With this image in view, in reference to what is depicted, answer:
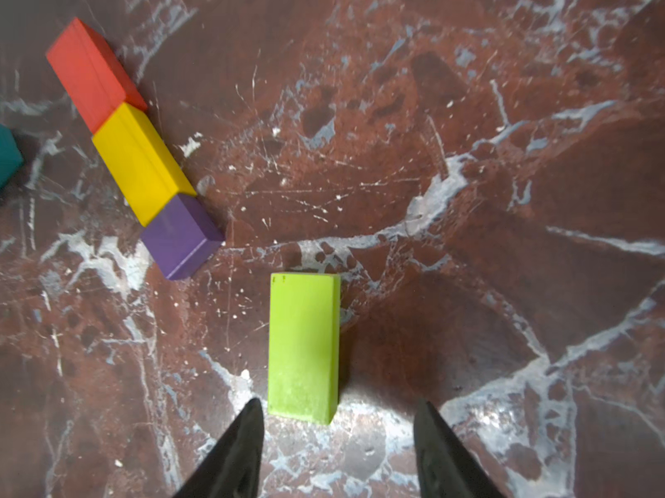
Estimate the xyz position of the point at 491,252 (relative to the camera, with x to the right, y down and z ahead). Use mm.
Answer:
(69, 1, 120)

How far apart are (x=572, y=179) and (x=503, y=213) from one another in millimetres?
29

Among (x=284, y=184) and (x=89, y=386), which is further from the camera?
(x=89, y=386)

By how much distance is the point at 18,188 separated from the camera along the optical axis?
19.1 centimetres

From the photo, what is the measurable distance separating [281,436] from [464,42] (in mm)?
195

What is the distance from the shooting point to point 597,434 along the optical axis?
109mm

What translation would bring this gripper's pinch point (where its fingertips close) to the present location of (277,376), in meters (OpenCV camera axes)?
(-0.027, 0.003, 0.033)

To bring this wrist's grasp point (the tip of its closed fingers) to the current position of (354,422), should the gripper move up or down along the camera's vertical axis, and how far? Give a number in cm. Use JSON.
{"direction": "down", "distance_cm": 2.6}

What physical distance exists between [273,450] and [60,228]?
184 millimetres

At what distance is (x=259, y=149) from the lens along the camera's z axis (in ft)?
0.486

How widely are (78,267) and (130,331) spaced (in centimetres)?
5.4

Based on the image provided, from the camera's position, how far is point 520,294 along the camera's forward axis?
0.384 ft

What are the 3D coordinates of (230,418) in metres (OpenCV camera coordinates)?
(-0.054, 0.084, 0.149)

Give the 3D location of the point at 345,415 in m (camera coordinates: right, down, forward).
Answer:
(0.006, 0.075, 0.134)

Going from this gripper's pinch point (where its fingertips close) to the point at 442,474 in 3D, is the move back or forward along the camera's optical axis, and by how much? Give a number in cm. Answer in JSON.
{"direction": "back", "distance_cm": 2.6}

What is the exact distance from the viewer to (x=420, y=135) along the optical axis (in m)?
0.128

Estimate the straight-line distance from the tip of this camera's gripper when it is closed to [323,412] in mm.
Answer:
31

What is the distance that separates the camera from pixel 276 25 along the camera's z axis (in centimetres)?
14.7

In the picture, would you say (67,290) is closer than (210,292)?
No

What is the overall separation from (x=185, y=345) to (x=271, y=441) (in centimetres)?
6.7

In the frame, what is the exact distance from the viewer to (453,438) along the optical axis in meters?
0.074

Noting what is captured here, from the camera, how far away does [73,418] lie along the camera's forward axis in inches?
6.90

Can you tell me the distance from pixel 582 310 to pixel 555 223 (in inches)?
1.36

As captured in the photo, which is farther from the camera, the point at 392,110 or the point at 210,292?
the point at 210,292

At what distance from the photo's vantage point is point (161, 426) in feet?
0.523
